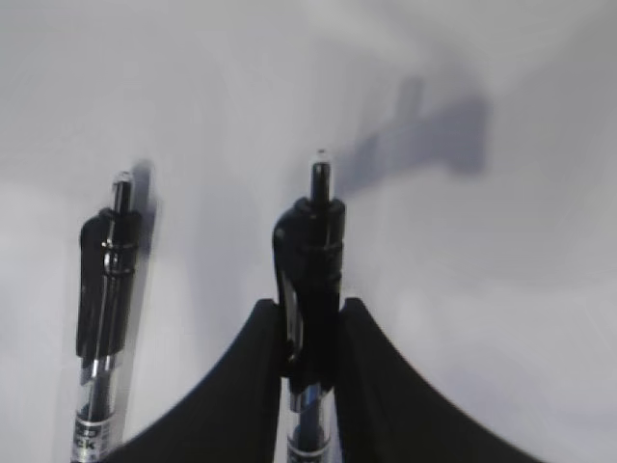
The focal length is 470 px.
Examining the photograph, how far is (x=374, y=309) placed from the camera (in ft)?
0.495

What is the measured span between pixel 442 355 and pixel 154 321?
0.307 feet

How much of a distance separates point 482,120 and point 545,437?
113 mm

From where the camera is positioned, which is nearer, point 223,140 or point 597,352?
point 223,140

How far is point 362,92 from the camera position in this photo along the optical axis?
0.133 m

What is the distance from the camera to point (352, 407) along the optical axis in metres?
0.088

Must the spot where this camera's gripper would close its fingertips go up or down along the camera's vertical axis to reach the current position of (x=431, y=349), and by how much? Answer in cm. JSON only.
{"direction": "down", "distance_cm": 1.9}

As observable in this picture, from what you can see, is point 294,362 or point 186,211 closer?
point 294,362

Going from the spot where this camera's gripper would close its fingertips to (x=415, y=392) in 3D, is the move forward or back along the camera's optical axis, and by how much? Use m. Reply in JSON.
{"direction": "back", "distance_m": 0.044}

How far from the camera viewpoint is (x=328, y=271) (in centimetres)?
10.7

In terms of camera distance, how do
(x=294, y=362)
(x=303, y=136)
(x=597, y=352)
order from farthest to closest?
(x=597, y=352), (x=303, y=136), (x=294, y=362)

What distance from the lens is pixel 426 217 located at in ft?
0.469

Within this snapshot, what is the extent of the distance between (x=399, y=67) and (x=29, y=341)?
0.465 ft

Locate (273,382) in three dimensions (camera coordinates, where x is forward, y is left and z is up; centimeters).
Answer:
(8.9, 0.7, -3.2)

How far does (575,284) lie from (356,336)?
0.092 meters

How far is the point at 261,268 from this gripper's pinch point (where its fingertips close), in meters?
0.030

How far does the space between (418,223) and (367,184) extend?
20mm

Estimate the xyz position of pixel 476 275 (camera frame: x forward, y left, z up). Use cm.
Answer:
(14.8, -5.2, -1.9)

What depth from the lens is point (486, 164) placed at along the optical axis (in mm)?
139

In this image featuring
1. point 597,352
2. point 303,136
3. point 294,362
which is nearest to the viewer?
point 294,362

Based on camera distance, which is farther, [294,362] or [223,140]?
[223,140]

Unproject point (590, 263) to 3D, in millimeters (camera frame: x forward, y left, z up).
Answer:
(148, -87, -16)

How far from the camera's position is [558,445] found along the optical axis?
166 mm

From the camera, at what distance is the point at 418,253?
0.479 ft

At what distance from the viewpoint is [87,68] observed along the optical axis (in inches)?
5.10

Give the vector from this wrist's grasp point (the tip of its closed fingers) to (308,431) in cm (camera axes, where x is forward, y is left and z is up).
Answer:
(-0.1, -0.1, -2.9)

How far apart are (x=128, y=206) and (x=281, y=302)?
0.182 feet
